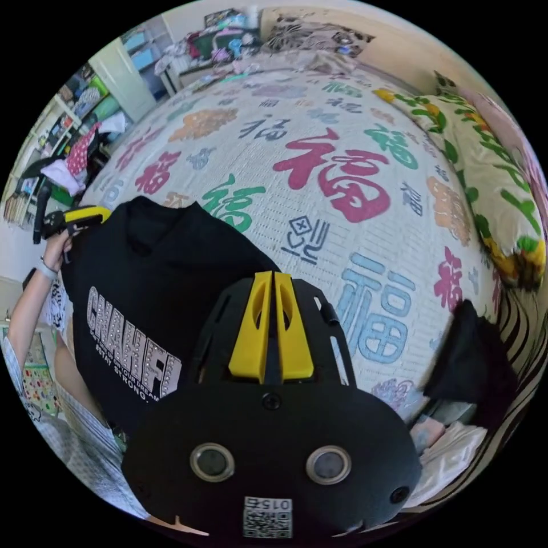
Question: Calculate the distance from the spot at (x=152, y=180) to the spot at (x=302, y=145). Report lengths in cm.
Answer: 36.5 centimeters.

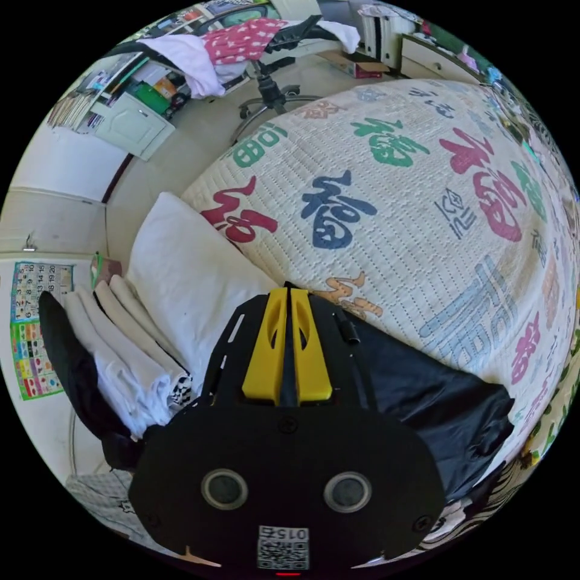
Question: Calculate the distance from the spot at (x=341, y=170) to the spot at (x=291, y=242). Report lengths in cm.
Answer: 11.7 centimeters.

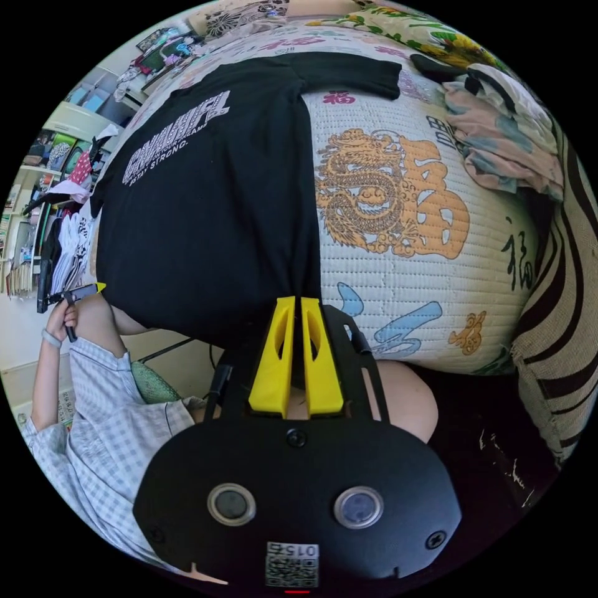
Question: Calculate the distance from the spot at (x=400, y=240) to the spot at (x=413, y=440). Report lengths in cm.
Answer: 17.1 centimeters.

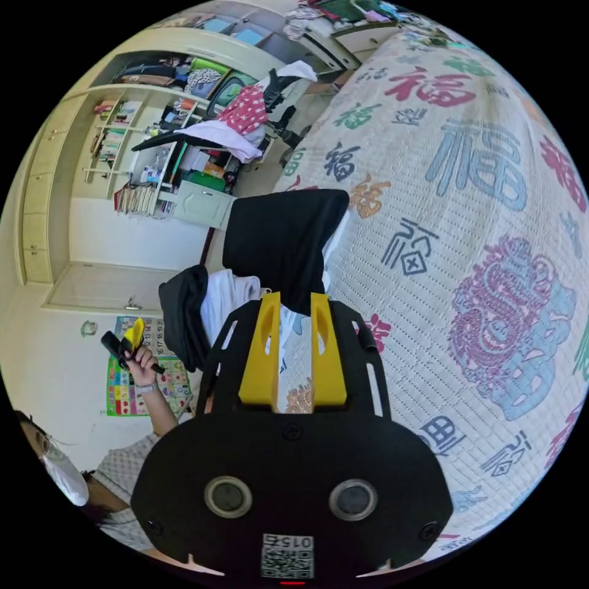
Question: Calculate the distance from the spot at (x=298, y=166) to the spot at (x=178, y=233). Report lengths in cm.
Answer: 240.3 centimeters.

